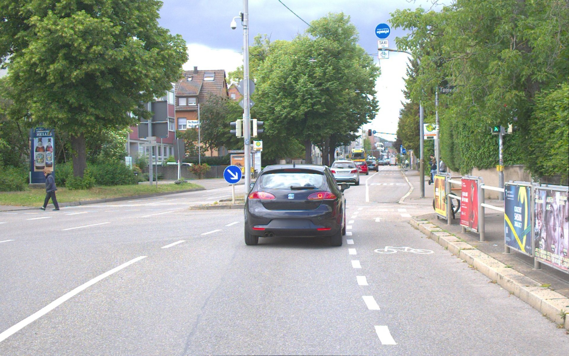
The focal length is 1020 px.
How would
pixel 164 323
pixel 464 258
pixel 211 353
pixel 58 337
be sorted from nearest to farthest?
pixel 211 353
pixel 58 337
pixel 164 323
pixel 464 258

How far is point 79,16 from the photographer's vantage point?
4734cm

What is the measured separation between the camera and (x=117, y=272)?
13.7 meters

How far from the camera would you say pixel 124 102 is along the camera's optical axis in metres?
46.6

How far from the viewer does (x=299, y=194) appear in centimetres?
1698

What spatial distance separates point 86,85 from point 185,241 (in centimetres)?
2875

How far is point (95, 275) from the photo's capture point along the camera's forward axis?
13.3 meters

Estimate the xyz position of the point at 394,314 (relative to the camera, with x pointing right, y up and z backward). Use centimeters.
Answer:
(113, -139, -1022)

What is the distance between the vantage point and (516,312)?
10481 millimetres

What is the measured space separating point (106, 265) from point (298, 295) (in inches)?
156

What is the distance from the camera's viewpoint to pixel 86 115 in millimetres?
45584

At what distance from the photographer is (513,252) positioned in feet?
50.0

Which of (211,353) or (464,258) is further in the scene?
(464,258)

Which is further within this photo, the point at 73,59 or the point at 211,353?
the point at 73,59

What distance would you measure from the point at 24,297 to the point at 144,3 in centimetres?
3695

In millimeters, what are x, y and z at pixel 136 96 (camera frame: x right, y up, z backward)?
(-6794, 3576, -47157)

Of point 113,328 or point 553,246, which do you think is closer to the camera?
point 113,328

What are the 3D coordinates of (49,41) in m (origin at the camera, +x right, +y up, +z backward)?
(-10.18, 5.74, -44.31)

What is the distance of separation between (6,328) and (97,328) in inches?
32.9

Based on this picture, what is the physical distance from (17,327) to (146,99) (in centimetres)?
3972

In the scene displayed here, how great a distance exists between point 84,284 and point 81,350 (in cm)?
423

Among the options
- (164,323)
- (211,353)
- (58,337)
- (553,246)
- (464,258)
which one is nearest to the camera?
(211,353)

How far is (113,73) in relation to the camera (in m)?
47.0
